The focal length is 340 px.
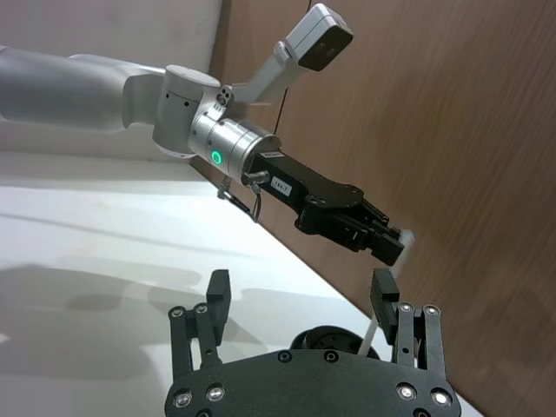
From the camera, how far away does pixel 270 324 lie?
47.0 cm

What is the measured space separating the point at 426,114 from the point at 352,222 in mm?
281

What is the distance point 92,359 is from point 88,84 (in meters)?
0.272

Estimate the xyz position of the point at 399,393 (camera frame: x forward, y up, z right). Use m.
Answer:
(0.103, -0.056, 0.036)

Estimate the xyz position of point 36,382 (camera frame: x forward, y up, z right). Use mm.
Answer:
(308, -159, -221)

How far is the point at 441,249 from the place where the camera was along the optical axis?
0.458 metres

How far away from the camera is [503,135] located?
39.6cm

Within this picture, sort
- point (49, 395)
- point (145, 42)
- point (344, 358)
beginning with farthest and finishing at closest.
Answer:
point (145, 42) → point (49, 395) → point (344, 358)

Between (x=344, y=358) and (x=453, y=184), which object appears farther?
(x=453, y=184)

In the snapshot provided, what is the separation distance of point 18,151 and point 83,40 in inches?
11.81

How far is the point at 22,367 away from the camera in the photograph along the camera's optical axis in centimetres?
31.9

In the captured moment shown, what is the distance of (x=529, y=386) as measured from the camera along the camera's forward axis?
0.385 m

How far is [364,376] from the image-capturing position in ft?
0.353

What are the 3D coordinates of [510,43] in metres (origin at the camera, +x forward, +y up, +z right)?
(0.385, 0.188, 0.263)

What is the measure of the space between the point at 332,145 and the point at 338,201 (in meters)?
0.339

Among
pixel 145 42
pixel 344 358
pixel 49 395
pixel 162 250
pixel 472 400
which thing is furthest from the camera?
pixel 145 42

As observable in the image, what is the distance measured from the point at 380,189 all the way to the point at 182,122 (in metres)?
0.320

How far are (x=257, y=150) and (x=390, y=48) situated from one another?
1.069 feet

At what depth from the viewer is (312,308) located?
1.747 ft

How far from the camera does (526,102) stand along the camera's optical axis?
37.7 cm

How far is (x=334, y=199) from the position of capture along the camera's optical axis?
28.2cm

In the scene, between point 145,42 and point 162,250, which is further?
point 145,42

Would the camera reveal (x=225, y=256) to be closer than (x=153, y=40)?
Yes
